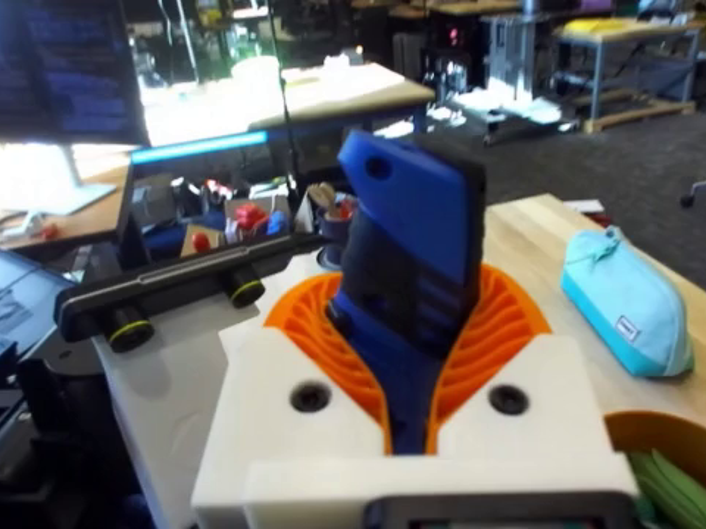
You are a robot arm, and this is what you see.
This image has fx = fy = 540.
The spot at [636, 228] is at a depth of 267.0 cm.
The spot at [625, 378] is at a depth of 59.2 cm.
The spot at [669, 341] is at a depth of 56.1 cm.
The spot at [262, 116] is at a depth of 208.0 cm.
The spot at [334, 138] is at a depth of 260.2 cm.
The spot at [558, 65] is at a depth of 454.9 cm.
